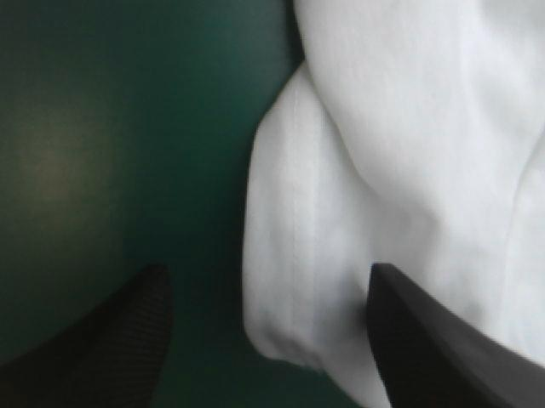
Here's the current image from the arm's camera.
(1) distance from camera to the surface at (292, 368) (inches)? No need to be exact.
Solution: Its depth is about 6 in.
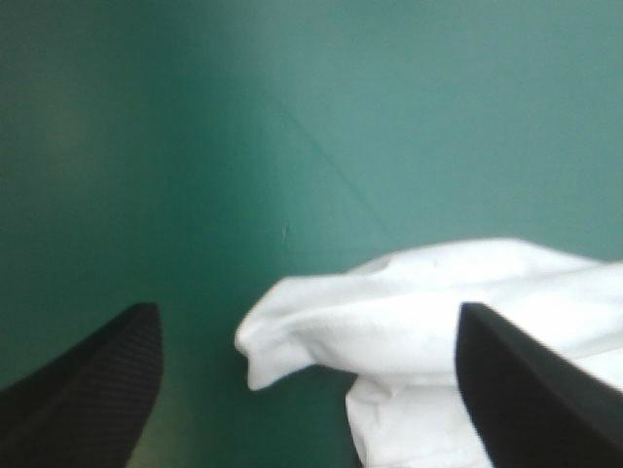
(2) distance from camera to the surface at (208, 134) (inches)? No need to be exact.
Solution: Its depth is about 9 in.
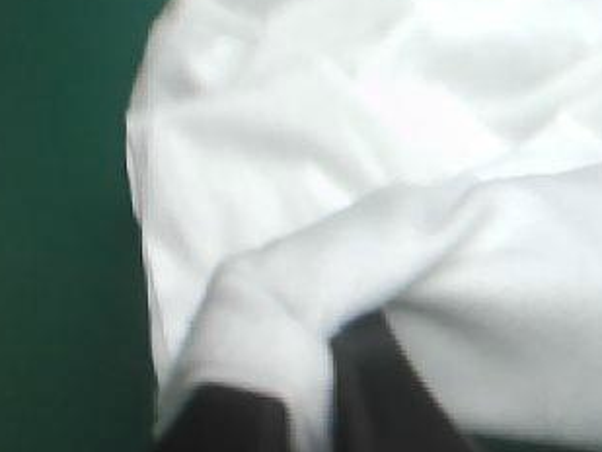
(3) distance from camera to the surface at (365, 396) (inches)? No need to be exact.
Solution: Its depth is about 4 in.
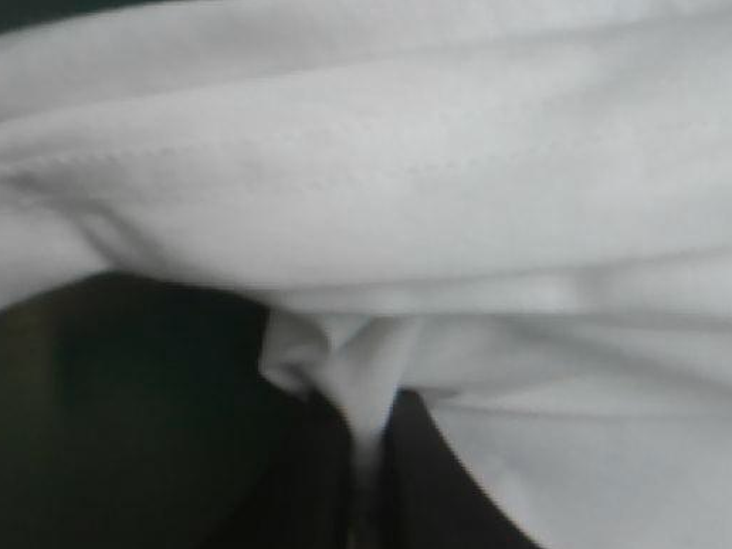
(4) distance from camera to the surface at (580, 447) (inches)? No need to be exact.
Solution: Its depth is about 5 in.
